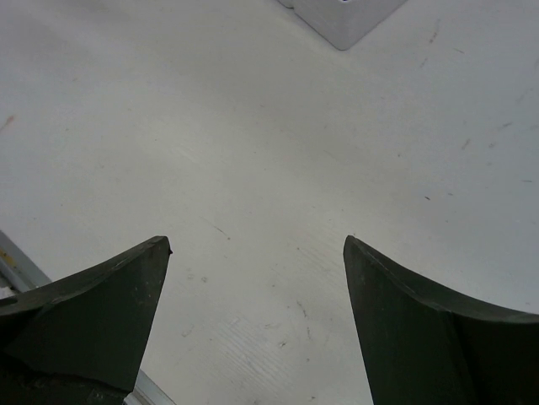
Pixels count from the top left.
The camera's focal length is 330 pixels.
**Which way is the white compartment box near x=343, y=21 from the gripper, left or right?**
right

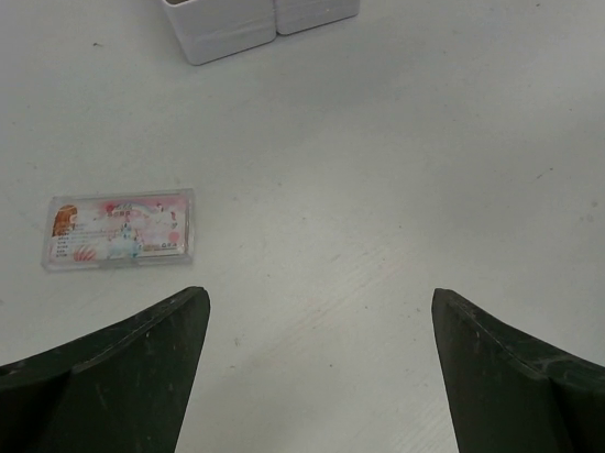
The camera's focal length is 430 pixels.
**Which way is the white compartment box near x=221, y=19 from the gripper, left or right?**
left

